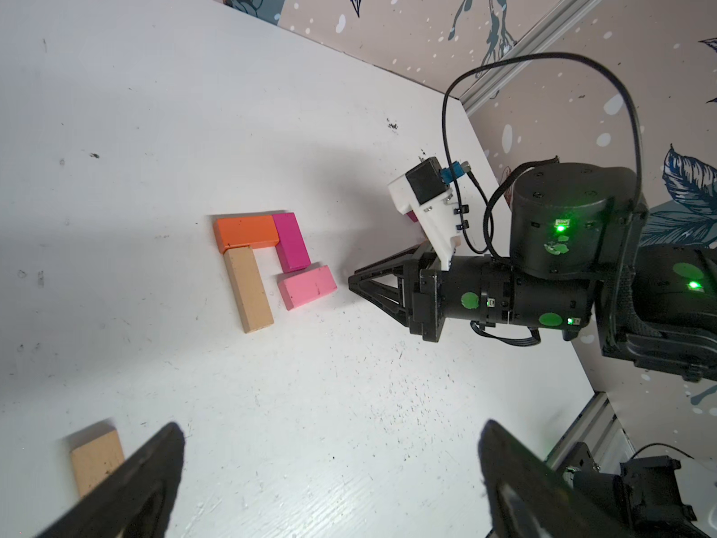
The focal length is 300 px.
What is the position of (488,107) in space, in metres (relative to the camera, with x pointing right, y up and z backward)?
(0.342, 0.402, -0.834)

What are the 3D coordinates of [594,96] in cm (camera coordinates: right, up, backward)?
(47.9, 33.1, -66.2)

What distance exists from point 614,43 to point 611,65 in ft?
0.125

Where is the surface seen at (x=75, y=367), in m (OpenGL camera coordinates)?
(-0.196, -0.064, -0.191)

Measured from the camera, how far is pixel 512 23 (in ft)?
2.267

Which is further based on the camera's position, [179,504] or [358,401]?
[358,401]

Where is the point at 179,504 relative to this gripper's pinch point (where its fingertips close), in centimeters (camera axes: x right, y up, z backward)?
(-11.7, -10.7, -10.8)

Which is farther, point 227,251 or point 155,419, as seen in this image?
point 227,251

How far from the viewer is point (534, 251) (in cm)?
22.9

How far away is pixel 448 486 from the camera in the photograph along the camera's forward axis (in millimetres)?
358

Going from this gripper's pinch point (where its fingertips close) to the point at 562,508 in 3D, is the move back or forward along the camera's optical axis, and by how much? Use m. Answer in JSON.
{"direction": "back", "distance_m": 0.027}

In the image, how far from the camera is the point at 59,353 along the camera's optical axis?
0.617 ft

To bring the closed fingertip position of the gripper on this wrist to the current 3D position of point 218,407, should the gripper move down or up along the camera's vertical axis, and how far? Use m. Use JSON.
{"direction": "down", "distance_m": 0.057}

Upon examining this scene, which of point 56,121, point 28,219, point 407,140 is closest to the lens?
point 28,219

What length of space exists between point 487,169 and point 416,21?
1.125ft

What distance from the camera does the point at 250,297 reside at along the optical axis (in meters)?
0.272

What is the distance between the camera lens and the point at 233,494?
8.90 inches

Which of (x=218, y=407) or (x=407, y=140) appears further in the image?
(x=407, y=140)

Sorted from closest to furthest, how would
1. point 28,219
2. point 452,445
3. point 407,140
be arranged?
point 28,219 → point 452,445 → point 407,140

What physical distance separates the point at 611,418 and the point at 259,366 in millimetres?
750

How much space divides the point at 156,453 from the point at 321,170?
14.74 inches

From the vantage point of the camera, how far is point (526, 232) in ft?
0.740

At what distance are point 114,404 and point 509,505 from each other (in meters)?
0.242

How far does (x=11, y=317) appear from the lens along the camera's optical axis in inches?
7.04

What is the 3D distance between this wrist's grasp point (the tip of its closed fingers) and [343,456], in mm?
230

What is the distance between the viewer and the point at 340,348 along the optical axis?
330 millimetres

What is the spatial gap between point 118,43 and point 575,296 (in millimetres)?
479
